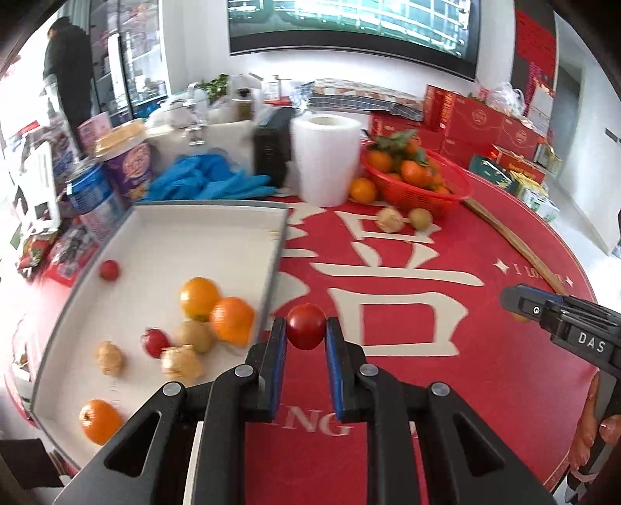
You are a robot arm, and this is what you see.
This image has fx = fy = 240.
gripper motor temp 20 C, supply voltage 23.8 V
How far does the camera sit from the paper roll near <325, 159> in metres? The camera is separated from the paper roll near <325, 159> by 0.241m.
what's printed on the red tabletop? large white Chinese-style characters
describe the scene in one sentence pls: A black gripper holds a small round red fruit over a red-covered table with a white tray of fruit and walnuts, a basket of oranges, a paper roll and other clutter.
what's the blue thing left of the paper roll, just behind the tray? blue gloves
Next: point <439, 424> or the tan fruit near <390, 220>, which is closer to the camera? From the camera's viewpoint, the closer of point <439, 424> and the tan fruit near <390, 220> is point <439, 424>.
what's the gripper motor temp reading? 20 C
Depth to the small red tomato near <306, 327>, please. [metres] The distance between the lens and the small red tomato near <306, 327> is 0.108m.
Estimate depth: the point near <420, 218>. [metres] The picture puts the point near <420, 218> at a depth of 0.240m.
